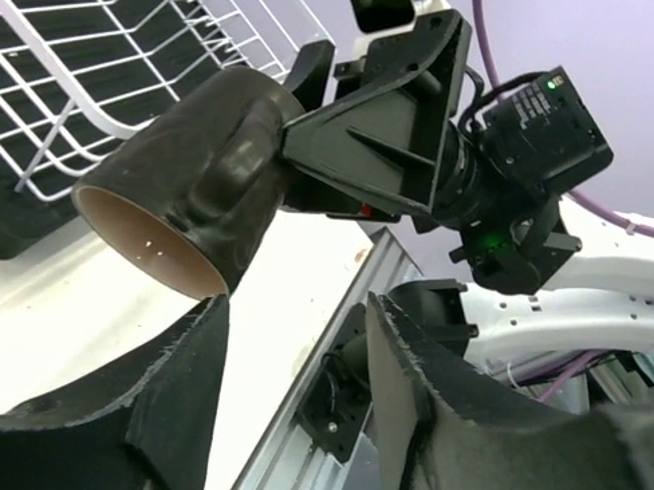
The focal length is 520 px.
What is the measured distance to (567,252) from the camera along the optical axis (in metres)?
0.36

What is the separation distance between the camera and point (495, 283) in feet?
1.20

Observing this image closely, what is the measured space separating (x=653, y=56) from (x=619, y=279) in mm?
339

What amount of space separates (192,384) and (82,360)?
0.29 m

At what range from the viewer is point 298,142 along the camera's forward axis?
19.8cm

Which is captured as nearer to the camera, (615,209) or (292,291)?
(292,291)

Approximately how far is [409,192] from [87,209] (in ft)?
0.45

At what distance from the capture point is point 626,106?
2.045 feet

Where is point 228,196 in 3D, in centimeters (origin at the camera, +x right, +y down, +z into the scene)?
(-3.3, -1.6, 17.3)

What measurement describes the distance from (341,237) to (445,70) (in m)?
0.47

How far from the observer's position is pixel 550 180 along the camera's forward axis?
12.75 inches

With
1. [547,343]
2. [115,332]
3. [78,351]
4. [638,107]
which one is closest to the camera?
[78,351]

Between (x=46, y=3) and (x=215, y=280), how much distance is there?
1.255 ft

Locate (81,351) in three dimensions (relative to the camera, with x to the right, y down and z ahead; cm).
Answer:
(-17.3, 7.5, 36.4)

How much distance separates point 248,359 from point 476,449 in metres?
0.44

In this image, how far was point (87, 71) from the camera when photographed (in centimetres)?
43.5

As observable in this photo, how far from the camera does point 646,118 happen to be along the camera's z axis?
62.2cm

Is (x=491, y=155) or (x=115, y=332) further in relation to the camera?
(x=115, y=332)

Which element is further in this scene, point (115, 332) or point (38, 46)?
point (115, 332)

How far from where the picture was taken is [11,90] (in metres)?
0.37

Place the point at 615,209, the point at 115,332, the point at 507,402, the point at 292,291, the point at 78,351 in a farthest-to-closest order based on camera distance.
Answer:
1. the point at 615,209
2. the point at 292,291
3. the point at 115,332
4. the point at 78,351
5. the point at 507,402

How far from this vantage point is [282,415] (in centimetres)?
47.1

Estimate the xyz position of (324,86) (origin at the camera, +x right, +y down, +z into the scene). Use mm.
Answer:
(-1, -92, 303)
